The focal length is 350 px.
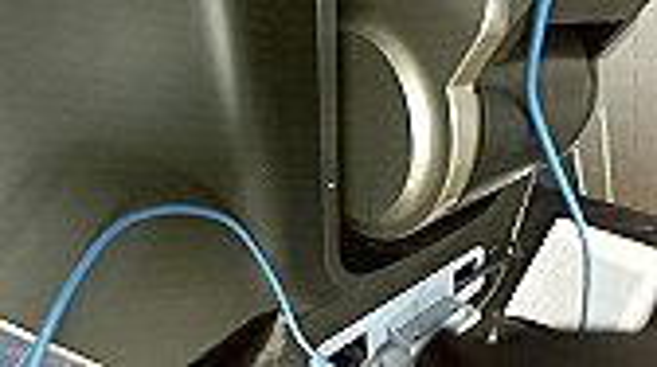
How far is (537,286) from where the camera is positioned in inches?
32.52

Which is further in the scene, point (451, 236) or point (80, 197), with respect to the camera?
point (451, 236)

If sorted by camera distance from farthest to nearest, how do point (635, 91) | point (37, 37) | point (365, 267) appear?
point (635, 91) > point (365, 267) > point (37, 37)

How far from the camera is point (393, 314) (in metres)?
0.291

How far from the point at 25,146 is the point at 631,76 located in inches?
65.72

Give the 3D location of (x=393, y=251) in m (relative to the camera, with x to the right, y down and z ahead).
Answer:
(0.050, 0.043, 0.255)

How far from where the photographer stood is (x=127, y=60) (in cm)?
14.8

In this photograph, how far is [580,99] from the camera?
20.3 cm

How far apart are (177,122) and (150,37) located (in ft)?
0.124

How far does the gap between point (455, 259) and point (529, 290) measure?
63.4 cm

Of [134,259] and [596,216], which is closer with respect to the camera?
[134,259]

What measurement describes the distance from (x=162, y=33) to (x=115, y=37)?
1.9cm

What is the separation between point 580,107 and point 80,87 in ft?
0.848

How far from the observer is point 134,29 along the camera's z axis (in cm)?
14.7

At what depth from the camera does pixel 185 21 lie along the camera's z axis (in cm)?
15.8

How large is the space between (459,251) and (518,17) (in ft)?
0.851

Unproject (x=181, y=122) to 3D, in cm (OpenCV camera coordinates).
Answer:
(-6.8, -3.3, 16.6)

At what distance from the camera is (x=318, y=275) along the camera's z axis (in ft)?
0.720

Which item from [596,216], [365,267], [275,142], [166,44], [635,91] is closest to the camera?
[166,44]

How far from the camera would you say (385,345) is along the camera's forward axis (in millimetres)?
291

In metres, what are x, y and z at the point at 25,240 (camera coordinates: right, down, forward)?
(-0.119, 0.019, 0.138)

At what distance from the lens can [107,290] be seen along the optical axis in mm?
159

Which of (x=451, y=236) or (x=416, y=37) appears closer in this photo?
(x=416, y=37)
